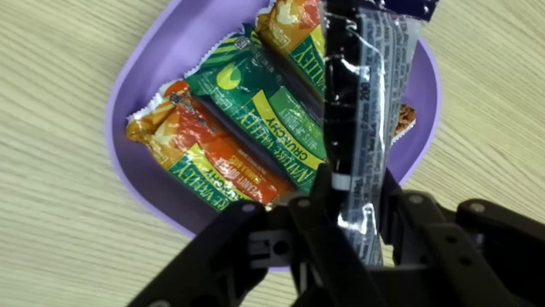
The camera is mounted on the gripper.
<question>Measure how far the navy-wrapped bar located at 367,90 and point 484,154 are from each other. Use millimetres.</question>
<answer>Approximately 235mm.</answer>
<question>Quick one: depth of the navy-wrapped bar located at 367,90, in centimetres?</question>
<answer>Approximately 12.6cm.</answer>
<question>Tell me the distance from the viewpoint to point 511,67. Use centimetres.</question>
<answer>Approximately 28.6cm.</answer>
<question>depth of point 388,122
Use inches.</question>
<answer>Approximately 5.2in.</answer>
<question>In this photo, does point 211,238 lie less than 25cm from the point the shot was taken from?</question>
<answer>Yes.</answer>
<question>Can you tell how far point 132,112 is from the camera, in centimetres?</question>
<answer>Approximately 21.1cm.</answer>
